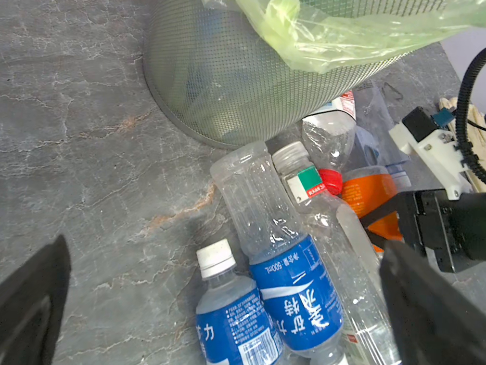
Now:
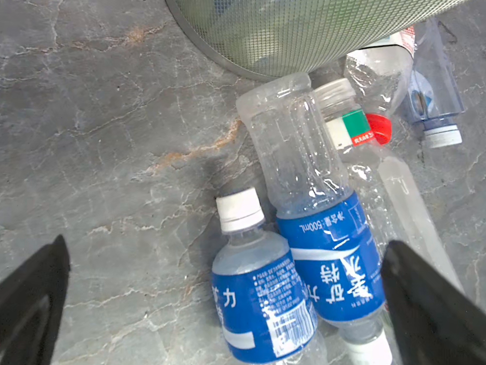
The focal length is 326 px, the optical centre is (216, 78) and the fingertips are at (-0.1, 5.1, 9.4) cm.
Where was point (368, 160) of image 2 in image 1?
[321, 208]
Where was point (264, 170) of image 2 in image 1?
[237, 225]
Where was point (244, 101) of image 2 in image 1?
[216, 167]
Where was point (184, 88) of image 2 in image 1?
[168, 162]
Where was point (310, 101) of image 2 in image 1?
[265, 164]
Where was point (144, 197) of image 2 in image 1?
[138, 256]
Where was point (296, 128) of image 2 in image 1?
[255, 186]
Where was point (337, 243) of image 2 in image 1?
[295, 279]
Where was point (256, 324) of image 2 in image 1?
[230, 351]
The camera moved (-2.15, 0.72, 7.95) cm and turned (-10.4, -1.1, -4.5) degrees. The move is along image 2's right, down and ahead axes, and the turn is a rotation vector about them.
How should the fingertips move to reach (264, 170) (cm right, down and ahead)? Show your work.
Match in image 1: (237, 225)
Lens distortion: small
Corrected for the turn = (237, 225) rotated by (10.4, 1.1, 4.5) degrees = (233, 160)
Disparity in x = 233 - 264 = -31 px
Pixels from centre = 233 - 216 = 17 px
Depth = (focal length · move right - pixels from centre · move ahead) / disparity = (326 · (-2.15) - 17 · 7.95) / (-31) = (-700.9 - 135.15) / (-31) = -836.05 / (-31) = 27.0 cm
Right of the camera ≈ 4.0 cm
Down from the camera ≈ 7.1 cm
From the fingertips = (right, down, depth) - fingertips = (4.0, 7.1, 27.0) - (-0.1, 5.1, 9.4) = (4.1, 2.0, 17.6) cm
Would closing now pinch that exact spot? no
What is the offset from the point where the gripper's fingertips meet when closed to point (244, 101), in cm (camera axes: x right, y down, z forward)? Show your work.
Match in image 1: (216, 167)
Lens distortion: small
Corrected for the turn = (216, 167) rotated by (10.4, 1.1, 4.5) degrees = (218, 106)
Disparity in x = 218 - 244 = -26 px
Pixels from centre = 218 - 216 = 2 px
Depth = (focal length · move right - pixels from centre · move ahead) / disparity = (326 · (-2.15) - 2 · 7.95) / (-26) = (-700.9 - 15.9) / (-26) = -716.8 / (-26) = 27.6 cm
Right of the camera ≈ 2.4 cm
Down from the camera ≈ 1.8 cm
From the fingertips = (right, down, depth) - fingertips = (2.4, 1.8, 27.6) - (-0.1, 5.1, 9.4) = (2.5, -3.3, 18.2) cm
Would closing now pinch that exact spot? no
